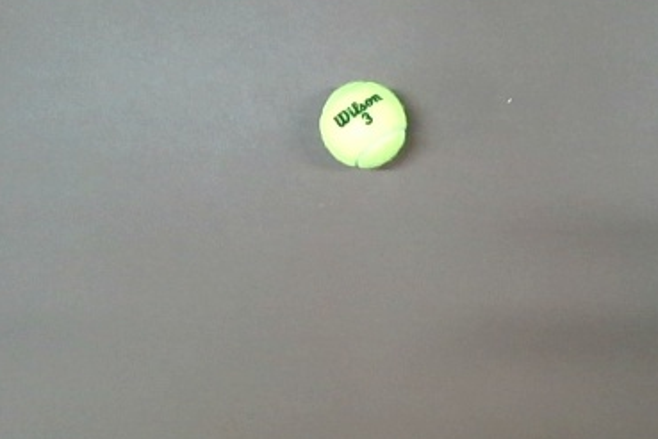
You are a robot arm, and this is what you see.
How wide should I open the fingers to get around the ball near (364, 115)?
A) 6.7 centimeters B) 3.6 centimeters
A)
